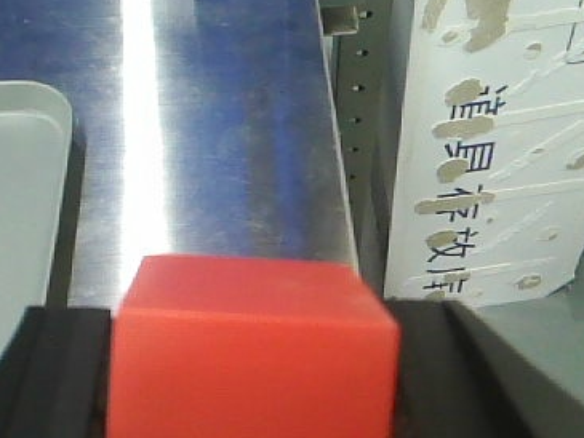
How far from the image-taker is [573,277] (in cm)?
131.8

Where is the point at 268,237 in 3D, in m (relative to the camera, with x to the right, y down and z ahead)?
(-0.011, 0.009, 0.373)

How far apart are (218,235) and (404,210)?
725 mm

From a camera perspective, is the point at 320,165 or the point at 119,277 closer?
the point at 119,277

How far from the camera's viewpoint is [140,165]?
39.9 cm

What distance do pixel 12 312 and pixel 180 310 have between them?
281 millimetres

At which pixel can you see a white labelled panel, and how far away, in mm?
[554,130], 997 mm

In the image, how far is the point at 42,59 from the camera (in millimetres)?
449

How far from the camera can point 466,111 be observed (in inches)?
37.14

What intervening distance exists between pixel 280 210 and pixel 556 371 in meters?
0.969

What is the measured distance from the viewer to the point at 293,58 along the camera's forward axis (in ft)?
1.459

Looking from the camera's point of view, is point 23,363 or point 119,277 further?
point 119,277

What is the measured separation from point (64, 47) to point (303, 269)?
0.381 meters

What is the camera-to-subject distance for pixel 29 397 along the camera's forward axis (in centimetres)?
8.7

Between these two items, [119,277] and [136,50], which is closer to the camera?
[119,277]

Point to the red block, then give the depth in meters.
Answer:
(252, 408), 0.087 meters

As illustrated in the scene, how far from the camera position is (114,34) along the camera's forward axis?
18.10 inches

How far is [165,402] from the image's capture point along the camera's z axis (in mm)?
89

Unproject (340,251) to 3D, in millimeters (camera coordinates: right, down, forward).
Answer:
(22, 15, 369)
